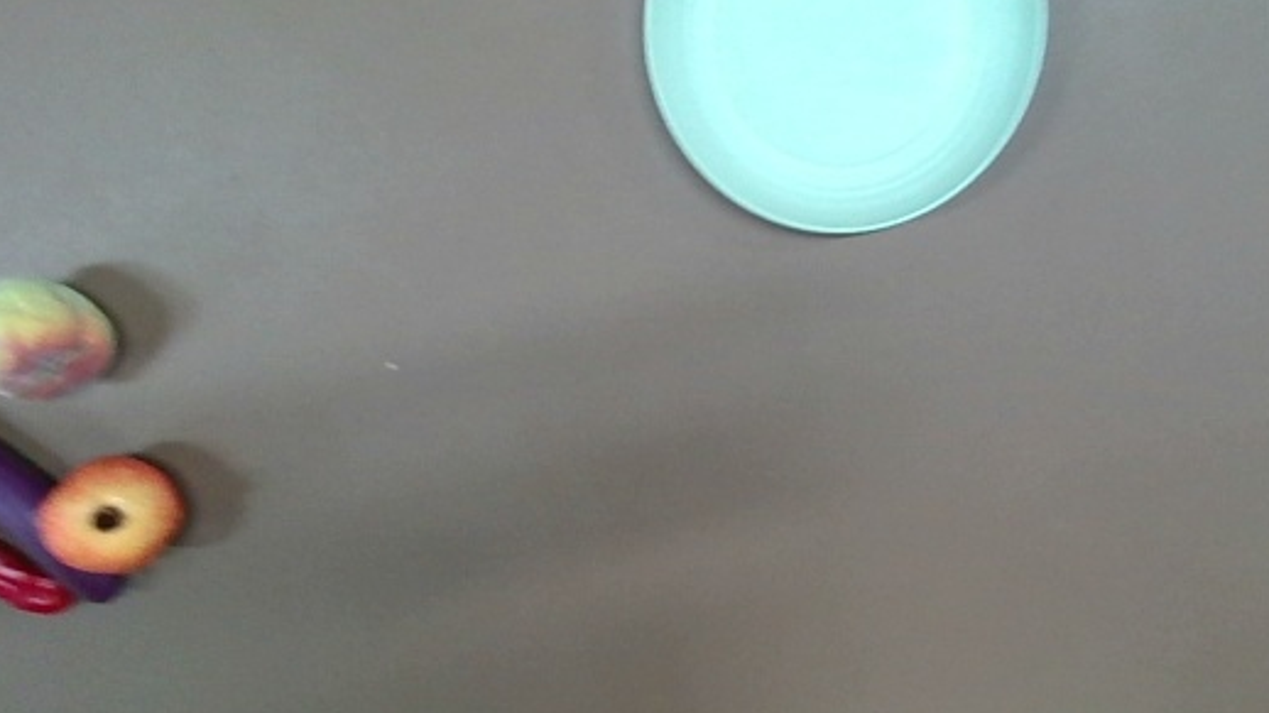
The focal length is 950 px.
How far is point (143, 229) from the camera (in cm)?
60.1
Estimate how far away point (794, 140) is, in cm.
56.6
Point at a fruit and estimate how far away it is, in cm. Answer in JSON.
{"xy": [116, 513], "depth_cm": 59.2}
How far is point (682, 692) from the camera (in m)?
0.682
